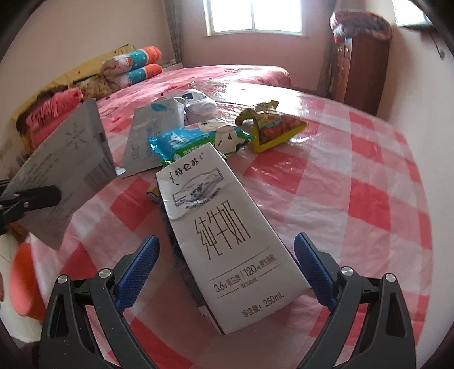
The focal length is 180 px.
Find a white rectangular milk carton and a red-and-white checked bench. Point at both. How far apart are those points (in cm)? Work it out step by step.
White rectangular milk carton: at (227, 236), depth ~ 9.6 cm
Red-and-white checked bench: at (354, 199), depth ~ 14.5 cm
Offset across the image ~ 13.1 cm
Depth offset = 14.5 - 9.6 = 4.9 cm
Distance = sqrt(offset across the image**2 + depth offset**2) = sqrt(13.1**2 + 4.9**2) = 14.0 cm
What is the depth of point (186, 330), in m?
0.089
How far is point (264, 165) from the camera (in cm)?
18.8
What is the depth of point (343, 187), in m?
0.156
